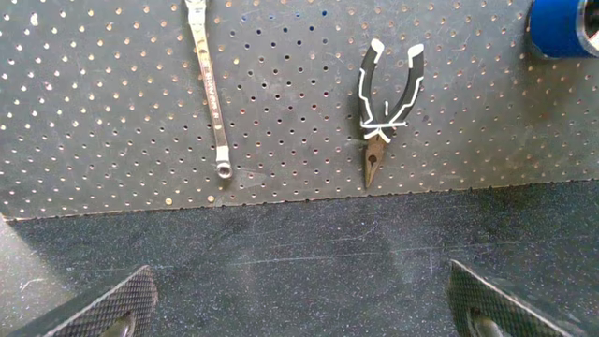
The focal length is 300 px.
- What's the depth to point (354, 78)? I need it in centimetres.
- Depth: 31.8 cm.
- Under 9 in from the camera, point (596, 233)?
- Nope.
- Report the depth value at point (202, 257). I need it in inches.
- The depth is 12.1 in.
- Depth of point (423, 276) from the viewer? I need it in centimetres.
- Approximately 27.2 cm.
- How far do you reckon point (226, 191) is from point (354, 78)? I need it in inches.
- The distance is about 7.8 in.
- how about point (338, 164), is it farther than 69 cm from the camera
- Nope.
